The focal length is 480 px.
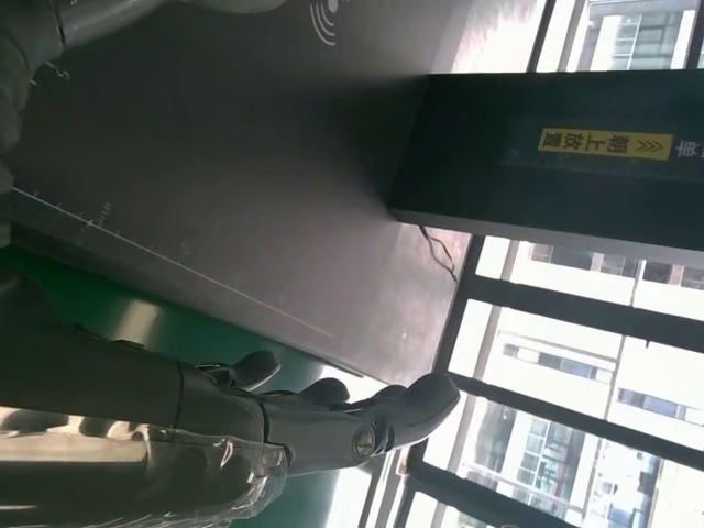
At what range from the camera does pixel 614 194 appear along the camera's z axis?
0.35m

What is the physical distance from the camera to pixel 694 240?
0.32m

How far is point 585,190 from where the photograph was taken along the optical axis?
0.35 meters

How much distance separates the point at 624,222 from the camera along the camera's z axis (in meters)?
0.34
